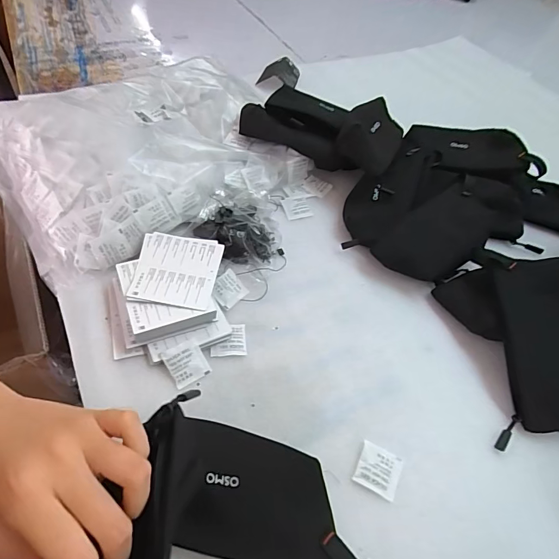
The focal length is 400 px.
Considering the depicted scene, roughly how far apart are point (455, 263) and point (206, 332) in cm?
33.9

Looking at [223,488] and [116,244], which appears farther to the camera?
[116,244]

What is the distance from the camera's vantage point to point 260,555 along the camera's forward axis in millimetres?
319

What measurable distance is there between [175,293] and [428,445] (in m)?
0.307

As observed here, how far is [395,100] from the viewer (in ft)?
3.472

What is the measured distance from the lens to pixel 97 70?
792mm

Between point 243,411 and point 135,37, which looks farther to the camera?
point 135,37

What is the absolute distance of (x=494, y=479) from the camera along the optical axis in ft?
1.330

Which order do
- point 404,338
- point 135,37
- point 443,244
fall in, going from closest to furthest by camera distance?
point 404,338 < point 443,244 < point 135,37

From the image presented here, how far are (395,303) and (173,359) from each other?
0.939 feet

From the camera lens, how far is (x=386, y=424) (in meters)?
0.421

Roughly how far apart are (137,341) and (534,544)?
417mm

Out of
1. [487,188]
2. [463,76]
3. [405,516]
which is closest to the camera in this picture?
[405,516]

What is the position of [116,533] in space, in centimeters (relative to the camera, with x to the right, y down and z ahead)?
(-8.0, 12.4, 19.3)

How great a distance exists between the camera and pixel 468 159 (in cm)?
66.5

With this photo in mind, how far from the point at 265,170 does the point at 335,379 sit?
1.100 ft

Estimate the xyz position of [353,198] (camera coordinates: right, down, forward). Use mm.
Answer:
(113, -127, 623)

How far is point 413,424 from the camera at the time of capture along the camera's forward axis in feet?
1.390

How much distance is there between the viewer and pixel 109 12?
3.330 ft

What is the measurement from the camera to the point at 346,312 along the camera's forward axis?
499 mm

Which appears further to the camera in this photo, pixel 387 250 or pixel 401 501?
pixel 387 250

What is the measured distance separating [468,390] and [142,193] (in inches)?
17.52

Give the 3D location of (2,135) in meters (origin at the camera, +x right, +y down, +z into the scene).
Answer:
(-0.400, -0.209, 0.542)
